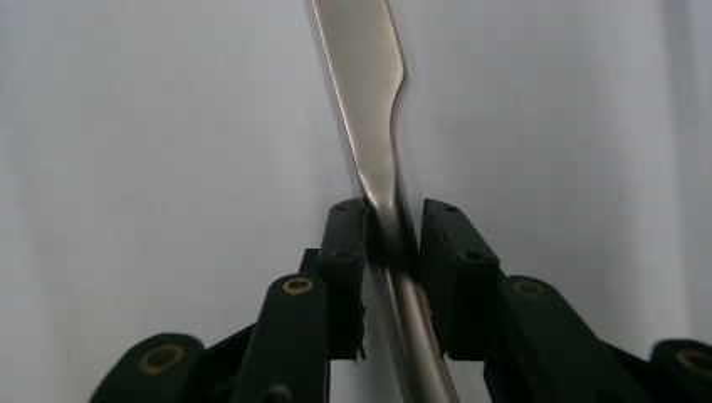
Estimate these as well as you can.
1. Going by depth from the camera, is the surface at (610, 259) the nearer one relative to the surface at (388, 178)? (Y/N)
N
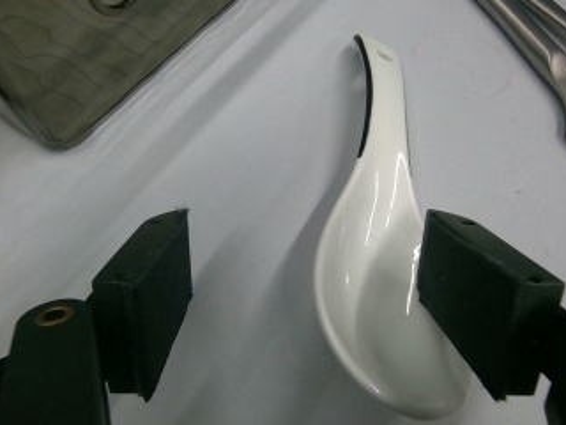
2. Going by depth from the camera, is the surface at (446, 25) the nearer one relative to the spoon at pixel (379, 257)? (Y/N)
N
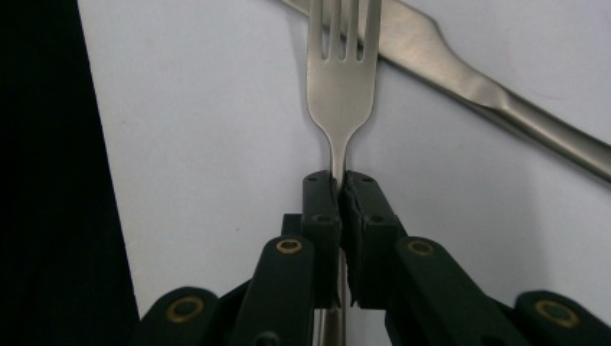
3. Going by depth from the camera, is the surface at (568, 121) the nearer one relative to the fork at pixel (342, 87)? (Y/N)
N
